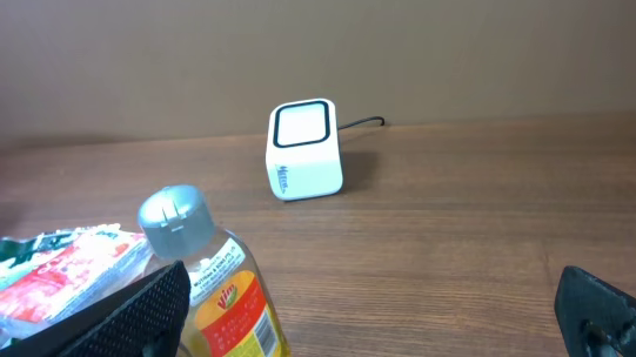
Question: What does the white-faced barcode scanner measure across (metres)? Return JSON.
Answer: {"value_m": 0.088}

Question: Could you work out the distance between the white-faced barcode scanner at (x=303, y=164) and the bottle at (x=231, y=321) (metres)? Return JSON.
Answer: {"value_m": 0.263}

